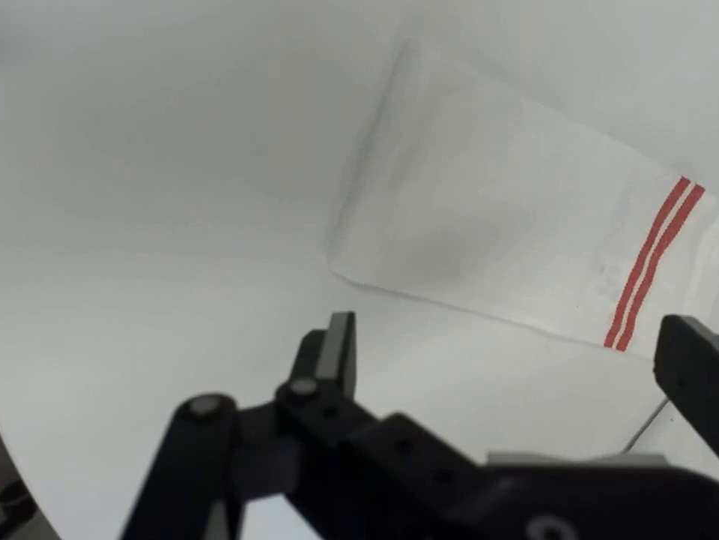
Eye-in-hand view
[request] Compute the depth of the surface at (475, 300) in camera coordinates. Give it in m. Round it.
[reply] 0.37 m from the camera.
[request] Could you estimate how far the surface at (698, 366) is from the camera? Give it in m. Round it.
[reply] Maybe 0.13 m.
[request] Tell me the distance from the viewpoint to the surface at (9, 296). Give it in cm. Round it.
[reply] 30 cm or so.
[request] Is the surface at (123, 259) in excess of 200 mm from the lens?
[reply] yep
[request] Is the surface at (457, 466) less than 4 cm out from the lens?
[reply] nope
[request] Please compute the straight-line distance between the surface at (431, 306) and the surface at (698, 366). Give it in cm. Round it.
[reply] I'd say 24 cm.
